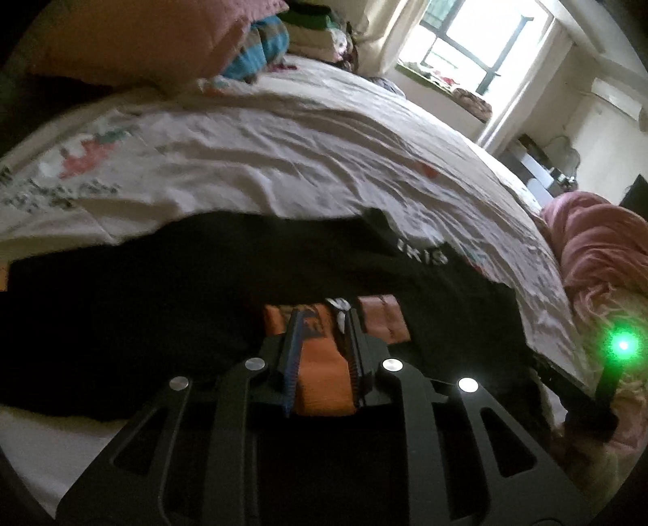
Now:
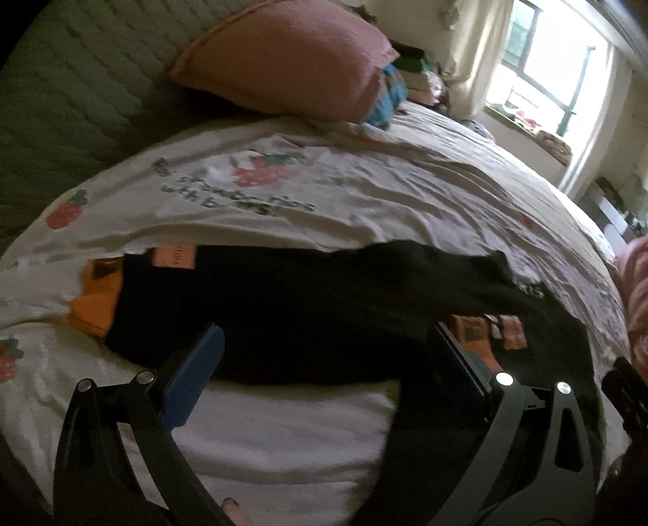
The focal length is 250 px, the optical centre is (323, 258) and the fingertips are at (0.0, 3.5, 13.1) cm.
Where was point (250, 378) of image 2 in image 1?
[39, 406]
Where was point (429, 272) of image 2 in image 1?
[246, 250]
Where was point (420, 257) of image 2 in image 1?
[235, 231]
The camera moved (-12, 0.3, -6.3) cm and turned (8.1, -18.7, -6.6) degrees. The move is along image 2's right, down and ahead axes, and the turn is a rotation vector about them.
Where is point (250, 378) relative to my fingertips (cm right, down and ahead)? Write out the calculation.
In image 1: (39, 406)
Lens distortion: too large to triangulate
Depth ≈ 16.4 cm
Right of the camera ≈ -5.4 cm
Down from the camera ≈ 8.9 cm
Offset = (right, down, depth) − fingertips = (-5.4, 8.9, 16.4) − (0.0, 3.5, 13.1) = (-5.4, 5.4, 3.3) cm
Between the fingers? no
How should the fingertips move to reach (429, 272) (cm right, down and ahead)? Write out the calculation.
In image 1: (246, 250)
Lens distortion: too large to triangulate
Depth ≈ 26.5 cm
Right of the camera ≈ 12.1 cm
Down from the camera ≈ 1.6 cm
Offset = (right, down, depth) − fingertips = (12.1, 1.6, 26.5) − (0.0, 3.5, 13.1) = (12.1, -1.9, 13.4) cm
Between the fingers? no
